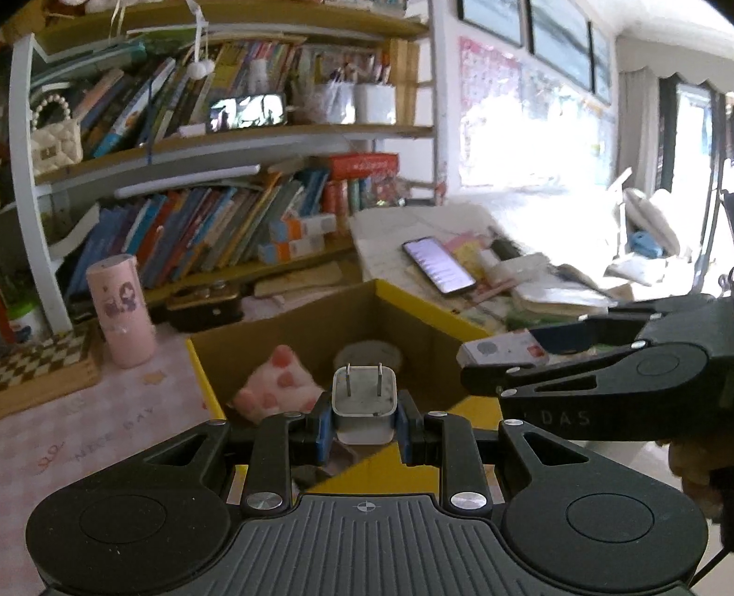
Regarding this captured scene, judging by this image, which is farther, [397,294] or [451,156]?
[451,156]

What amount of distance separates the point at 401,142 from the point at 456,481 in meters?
1.131

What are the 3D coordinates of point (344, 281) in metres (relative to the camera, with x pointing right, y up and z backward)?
(-0.045, 0.034, -0.706)

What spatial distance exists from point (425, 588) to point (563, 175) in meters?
2.366

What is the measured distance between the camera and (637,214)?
2189mm

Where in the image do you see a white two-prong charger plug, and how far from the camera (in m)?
(364, 401), 0.130 m

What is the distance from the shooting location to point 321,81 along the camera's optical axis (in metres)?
0.621

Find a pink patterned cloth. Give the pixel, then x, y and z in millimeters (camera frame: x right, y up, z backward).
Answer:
[87, 427], at (-365, -163, -321)

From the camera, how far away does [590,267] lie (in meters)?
1.649

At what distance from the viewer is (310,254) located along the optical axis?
767 millimetres

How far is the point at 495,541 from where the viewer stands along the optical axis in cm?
4.5

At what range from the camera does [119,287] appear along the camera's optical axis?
0.407 meters

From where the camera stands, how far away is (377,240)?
68.5 centimetres

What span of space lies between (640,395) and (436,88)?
893 mm

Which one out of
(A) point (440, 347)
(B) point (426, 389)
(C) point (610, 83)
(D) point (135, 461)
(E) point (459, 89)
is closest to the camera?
(D) point (135, 461)

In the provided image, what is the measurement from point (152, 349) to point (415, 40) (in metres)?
0.954

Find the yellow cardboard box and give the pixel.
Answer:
[465, 320]

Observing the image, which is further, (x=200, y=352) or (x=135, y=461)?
(x=200, y=352)

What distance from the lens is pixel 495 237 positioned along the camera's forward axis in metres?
0.694

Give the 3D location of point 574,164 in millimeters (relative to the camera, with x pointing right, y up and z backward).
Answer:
(1403, 925, -1950)
